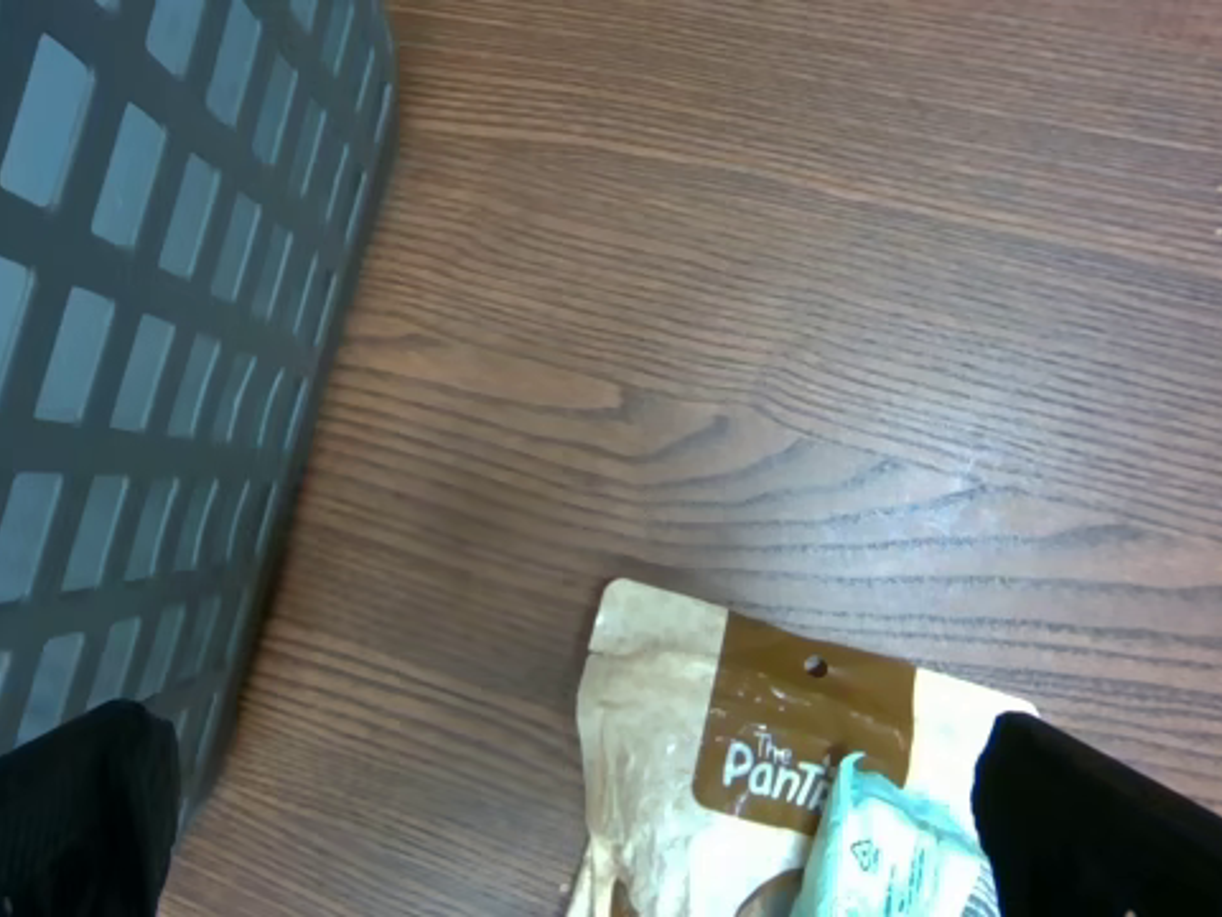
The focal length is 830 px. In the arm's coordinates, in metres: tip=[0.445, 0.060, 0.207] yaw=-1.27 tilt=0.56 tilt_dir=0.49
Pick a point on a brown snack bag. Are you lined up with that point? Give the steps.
Brown snack bag: at (729, 704)
Where the gripper would land: (626, 610)
Offset right in the picture: about 0.034 m
Offset up in the picture: about -0.029 m
Picture right, in the arm's axes = (cos(yaw), sin(yaw)) = (cos(-1.27), sin(-1.27)) = (0.296, -0.955)
Picture up, in the arm's axes = (-sin(yaw), cos(yaw)) = (0.955, 0.296)
Move = offset right * picture right + offset up * picture up = 0.034 * (0.296, -0.955) + (-0.029) * (0.955, 0.296) = (-0.018, -0.041) m
Target = tip + move = (0.445, 0.060) + (-0.018, -0.041) = (0.427, 0.019) m
Distance to move = sqrt((-0.018)^2 + (-0.041)^2) = 0.045 m
Lined up (within 0.02 m)? 0.045 >= 0.02, so no
